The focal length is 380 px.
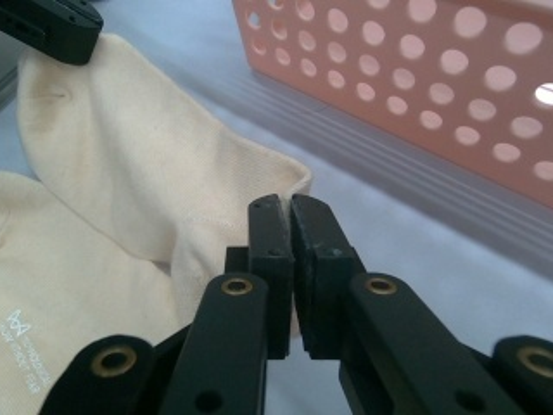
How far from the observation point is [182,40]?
0.229m

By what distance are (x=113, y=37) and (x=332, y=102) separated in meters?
0.110

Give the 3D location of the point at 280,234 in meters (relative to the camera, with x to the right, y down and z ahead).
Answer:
(0.001, 0.006, 0.088)

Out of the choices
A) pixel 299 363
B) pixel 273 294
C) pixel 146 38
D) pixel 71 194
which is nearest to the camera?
pixel 273 294

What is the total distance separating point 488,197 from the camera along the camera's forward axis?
6.49 inches

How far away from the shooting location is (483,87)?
0.131m

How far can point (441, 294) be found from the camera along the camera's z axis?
5.88 inches

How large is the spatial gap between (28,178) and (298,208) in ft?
0.480

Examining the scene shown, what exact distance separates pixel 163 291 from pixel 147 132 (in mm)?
70

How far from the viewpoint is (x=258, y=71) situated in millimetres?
211

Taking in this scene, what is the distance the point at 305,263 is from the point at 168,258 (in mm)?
91

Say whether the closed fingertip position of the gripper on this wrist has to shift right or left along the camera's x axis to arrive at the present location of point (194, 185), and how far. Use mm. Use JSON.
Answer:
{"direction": "left", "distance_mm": 36}

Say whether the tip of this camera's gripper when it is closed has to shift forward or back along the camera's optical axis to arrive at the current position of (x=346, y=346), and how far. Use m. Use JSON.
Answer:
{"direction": "back", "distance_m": 0.035}

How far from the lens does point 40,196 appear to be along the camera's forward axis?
0.176 metres

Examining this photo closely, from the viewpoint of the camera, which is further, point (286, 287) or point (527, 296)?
point (527, 296)

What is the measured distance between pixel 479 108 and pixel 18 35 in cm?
18.8

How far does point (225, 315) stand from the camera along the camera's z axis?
6.4 centimetres

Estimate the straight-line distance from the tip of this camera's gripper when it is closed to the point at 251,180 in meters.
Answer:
0.038

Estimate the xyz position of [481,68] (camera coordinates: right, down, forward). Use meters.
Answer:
(0.066, -0.045, 0.125)

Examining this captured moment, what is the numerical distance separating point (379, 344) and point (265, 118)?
15.3cm

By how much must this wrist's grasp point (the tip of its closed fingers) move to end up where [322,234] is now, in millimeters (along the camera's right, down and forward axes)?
(8, -2, -25)

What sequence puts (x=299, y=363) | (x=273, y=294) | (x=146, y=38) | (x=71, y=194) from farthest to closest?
(x=146, y=38) → (x=71, y=194) → (x=299, y=363) → (x=273, y=294)

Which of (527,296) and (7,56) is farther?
(7,56)

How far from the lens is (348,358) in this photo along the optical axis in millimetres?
77

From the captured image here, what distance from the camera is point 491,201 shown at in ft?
0.539

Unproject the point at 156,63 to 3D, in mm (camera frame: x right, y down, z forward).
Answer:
(-73, -88, 223)

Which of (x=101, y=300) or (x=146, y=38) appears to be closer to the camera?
(x=101, y=300)
